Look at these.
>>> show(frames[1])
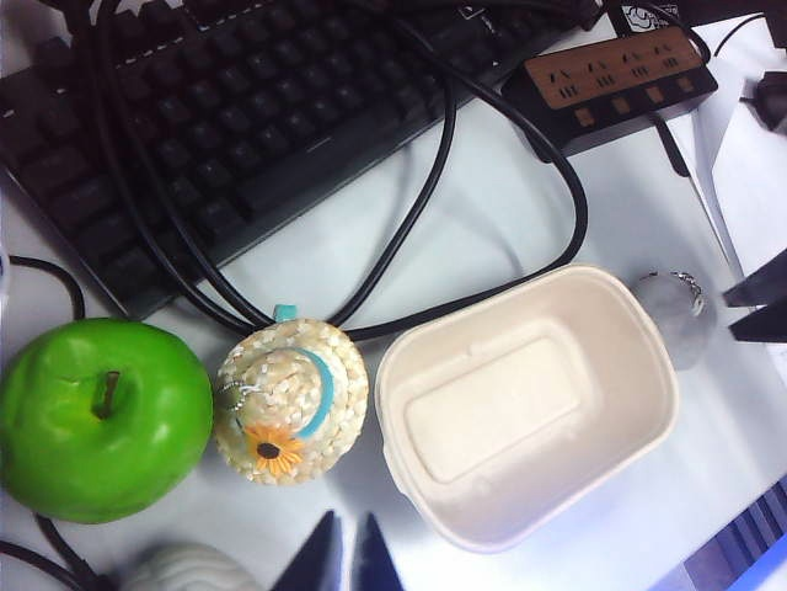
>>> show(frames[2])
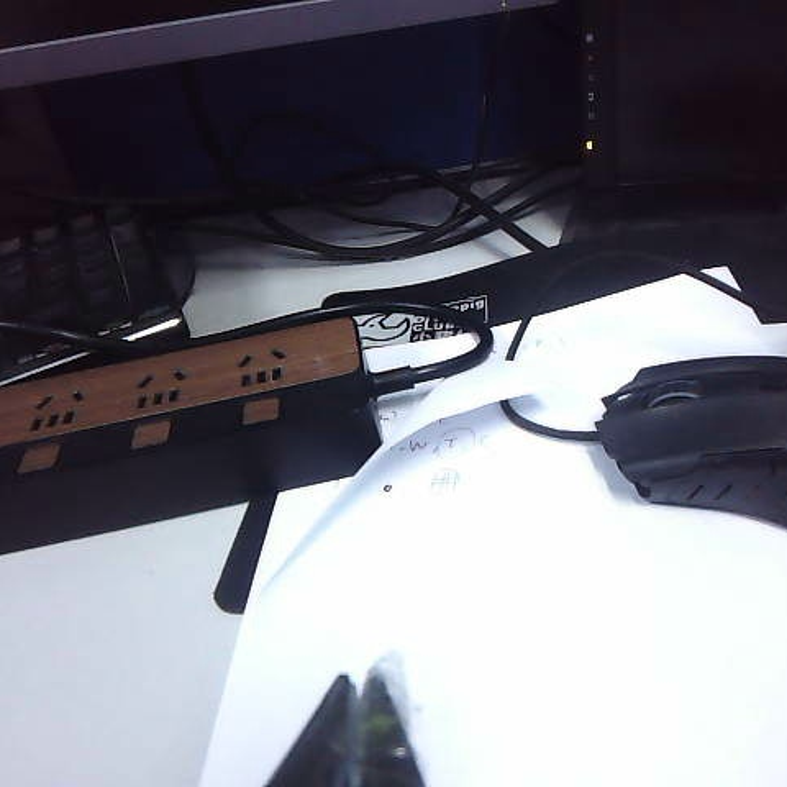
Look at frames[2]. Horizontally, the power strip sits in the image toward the left.
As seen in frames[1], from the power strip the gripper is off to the left.
